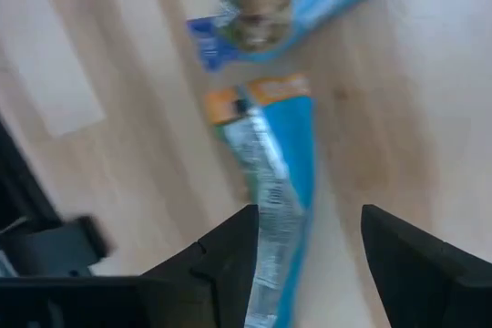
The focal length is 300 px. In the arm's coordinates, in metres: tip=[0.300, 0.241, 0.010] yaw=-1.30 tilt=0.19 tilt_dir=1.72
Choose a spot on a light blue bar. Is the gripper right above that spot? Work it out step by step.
Light blue bar: at (274, 197)
Going straight down, the gripper lands at: (311, 216)
Error right in the image ~ -0.013 m
Error up in the image ~ 0.011 m
Image right, in the arm's axes = (cos(yaw), sin(yaw)) = (cos(-1.30), sin(-1.30)) = (0.267, -0.964)
Image up, in the arm's axes = (-sin(yaw), cos(yaw)) = (0.964, 0.267)
Move = error right * image right + error up * image up = -0.013 * (0.267, -0.964) + 0.011 * (0.964, 0.267) = (0.007, 0.015) m
Goal = tip + move = (0.300, 0.241) + (0.007, 0.015) = (0.307, 0.256) m
Length of the move = sqrt(0.007**2 + 0.015**2) = 0.017 m
Lined up (within 0.02 m)? 0.017 < 0.02, so yes
